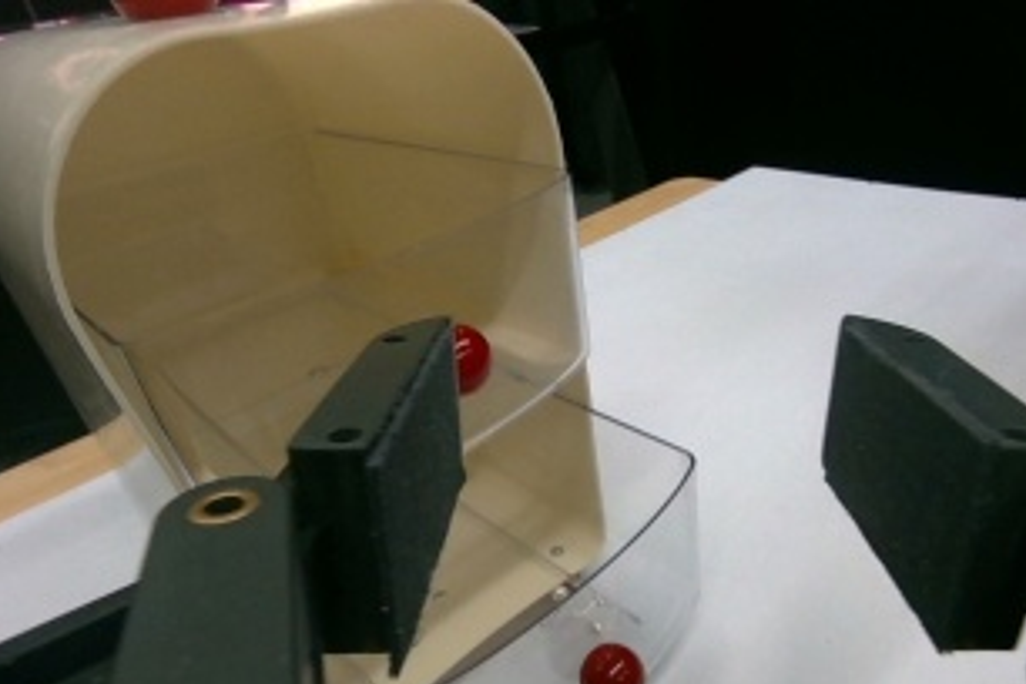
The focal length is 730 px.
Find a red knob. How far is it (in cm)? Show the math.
Pixel: (611, 675)
Endpoints: (581, 677), (642, 677)
Size in pixels = 642 − 581 = 61 px
Real size ≈ 1.6 cm
Depth = focal length × real size / size in pixels = 730 × 1.6 / 61 = 19.1 cm
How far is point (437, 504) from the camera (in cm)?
10.0
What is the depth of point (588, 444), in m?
0.259
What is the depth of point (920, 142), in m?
1.140
